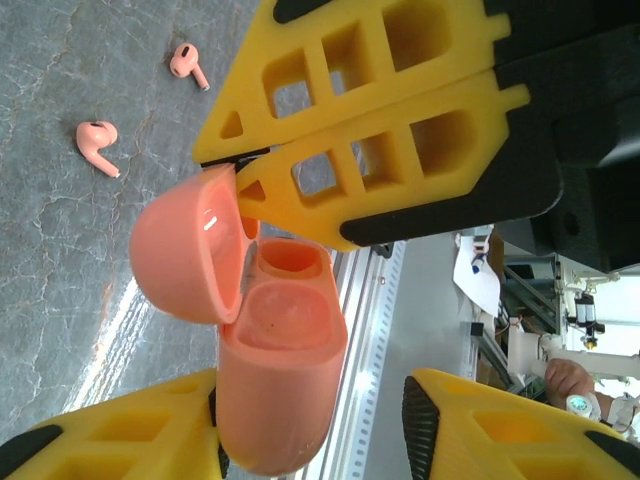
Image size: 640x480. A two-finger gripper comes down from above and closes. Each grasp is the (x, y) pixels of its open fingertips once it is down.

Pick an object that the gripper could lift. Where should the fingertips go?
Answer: [[30, 146], [146, 138]]

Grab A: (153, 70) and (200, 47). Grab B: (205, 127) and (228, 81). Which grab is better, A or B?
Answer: A

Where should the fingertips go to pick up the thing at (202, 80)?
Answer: [[170, 13], [195, 116]]

